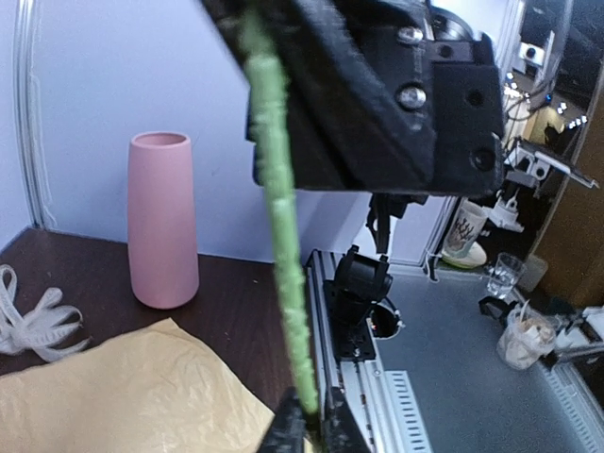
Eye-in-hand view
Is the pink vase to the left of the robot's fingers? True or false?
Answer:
true
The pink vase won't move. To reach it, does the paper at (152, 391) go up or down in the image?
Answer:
up
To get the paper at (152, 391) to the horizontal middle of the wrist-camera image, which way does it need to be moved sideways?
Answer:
right
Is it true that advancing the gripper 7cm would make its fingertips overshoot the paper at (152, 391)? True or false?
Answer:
false
